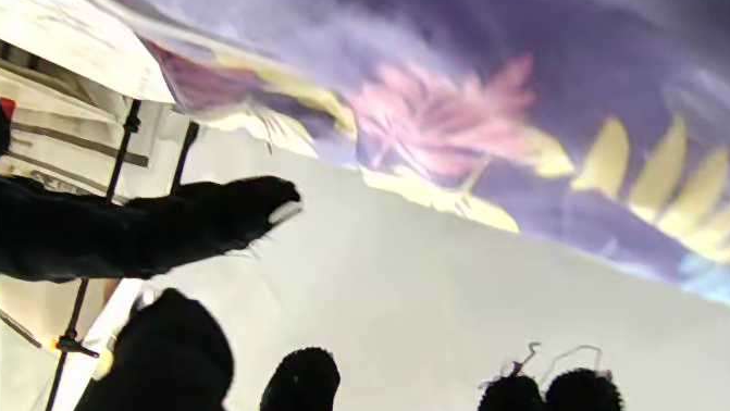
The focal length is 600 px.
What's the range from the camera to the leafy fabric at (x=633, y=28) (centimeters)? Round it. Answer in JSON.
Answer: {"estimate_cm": 11}
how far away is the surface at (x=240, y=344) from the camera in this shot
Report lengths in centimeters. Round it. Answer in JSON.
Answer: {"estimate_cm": 77}
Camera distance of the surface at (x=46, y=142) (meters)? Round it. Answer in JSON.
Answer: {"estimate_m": 1.65}
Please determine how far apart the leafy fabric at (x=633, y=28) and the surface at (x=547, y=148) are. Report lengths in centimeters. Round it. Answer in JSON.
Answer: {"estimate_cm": 4}
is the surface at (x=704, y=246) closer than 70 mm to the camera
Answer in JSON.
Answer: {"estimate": false}
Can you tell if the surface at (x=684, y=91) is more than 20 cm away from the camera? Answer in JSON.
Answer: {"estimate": false}
